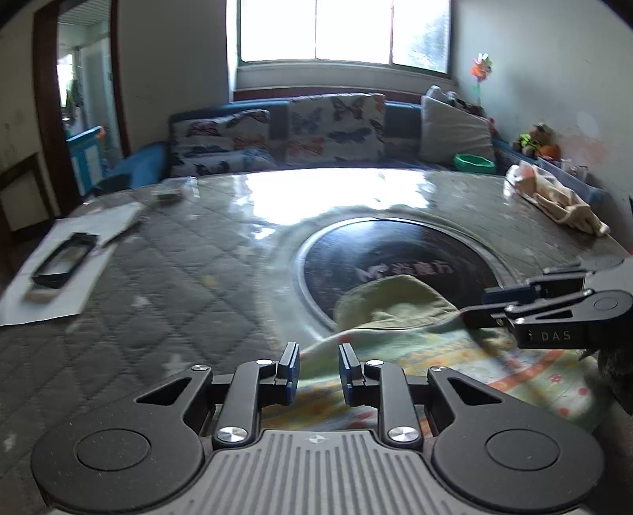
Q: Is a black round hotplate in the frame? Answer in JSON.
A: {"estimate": true}
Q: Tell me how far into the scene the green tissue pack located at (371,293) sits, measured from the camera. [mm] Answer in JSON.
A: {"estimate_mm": null}
